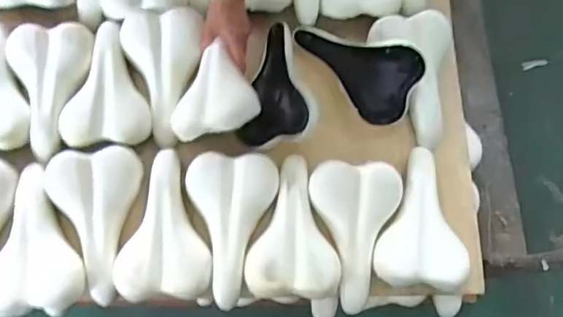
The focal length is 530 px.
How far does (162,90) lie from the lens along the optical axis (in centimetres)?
99.3

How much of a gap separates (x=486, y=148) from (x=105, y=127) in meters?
0.779

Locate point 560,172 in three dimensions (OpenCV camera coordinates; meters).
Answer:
(0.706, 0.036, 1.338)

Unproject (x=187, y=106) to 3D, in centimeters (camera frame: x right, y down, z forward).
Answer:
(-17.3, -9.6, 97.0)

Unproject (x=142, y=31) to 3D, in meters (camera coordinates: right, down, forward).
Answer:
(-0.269, -0.245, 1.025)

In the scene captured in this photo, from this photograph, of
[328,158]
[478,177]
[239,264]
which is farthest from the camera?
[478,177]

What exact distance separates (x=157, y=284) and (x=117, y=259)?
3.59 inches

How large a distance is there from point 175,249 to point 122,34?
0.441 metres

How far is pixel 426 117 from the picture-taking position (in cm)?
101.0

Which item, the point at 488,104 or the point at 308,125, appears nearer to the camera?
the point at 308,125

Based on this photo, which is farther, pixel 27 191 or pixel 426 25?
pixel 426 25

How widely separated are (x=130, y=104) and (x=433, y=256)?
1.992 feet

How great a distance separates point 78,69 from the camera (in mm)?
1017

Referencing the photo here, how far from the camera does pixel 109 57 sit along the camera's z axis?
1.014 m

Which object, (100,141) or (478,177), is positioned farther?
(478,177)

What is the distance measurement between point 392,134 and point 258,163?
0.901ft

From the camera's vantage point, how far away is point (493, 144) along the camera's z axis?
113.6cm

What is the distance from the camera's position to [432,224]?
92.9 centimetres

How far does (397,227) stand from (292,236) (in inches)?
7.40

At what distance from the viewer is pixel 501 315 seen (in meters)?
1.193

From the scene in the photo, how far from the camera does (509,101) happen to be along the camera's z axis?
1400 mm

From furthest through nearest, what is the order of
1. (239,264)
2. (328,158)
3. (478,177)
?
(478,177) > (328,158) > (239,264)

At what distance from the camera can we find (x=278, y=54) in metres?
1.036
